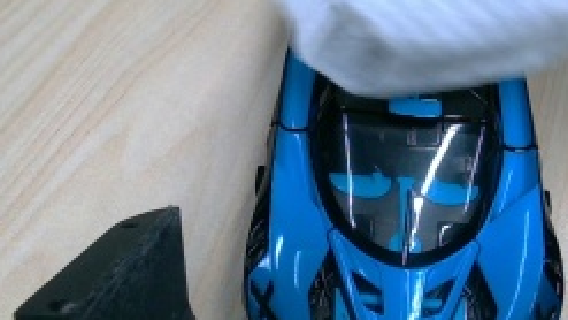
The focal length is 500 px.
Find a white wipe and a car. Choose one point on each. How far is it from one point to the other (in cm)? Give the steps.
White wipe: pixel (431, 8), depth ≈ 10.0 cm
Car: pixel (403, 282), depth ≈ 10.5 cm
Gap in the image plane ≈ 5.6 cm
Depth gap = 10.5 - 10.0 = 0.5 cm
Total distance = √(gap in the image plane² + depth gap²) = √(5.6² + 0.5²) = 5.6 cm
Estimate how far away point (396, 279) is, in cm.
10.5
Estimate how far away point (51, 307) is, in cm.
6.2
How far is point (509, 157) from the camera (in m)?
0.12
